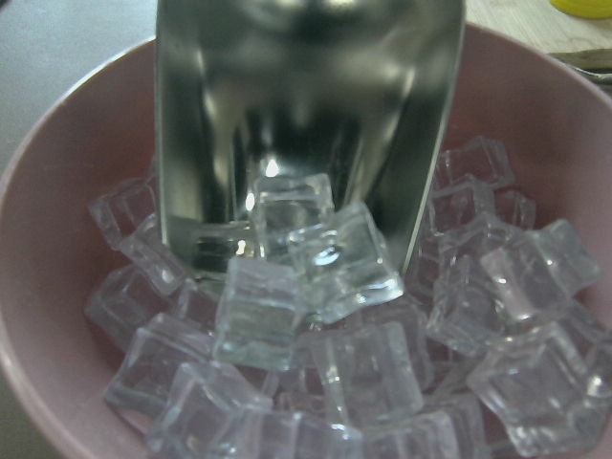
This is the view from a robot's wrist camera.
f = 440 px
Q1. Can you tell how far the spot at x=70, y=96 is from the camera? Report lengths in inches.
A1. 6.0 inches

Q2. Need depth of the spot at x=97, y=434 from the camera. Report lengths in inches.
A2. 4.0 inches

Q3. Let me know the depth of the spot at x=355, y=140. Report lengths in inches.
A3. 6.7 inches

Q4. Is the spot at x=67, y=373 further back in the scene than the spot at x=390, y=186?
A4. no

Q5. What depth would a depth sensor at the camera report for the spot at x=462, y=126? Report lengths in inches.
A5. 7.8 inches

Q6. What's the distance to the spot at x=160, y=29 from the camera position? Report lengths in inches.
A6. 5.6 inches

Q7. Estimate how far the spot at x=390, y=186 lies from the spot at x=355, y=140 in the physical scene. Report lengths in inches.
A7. 1.0 inches

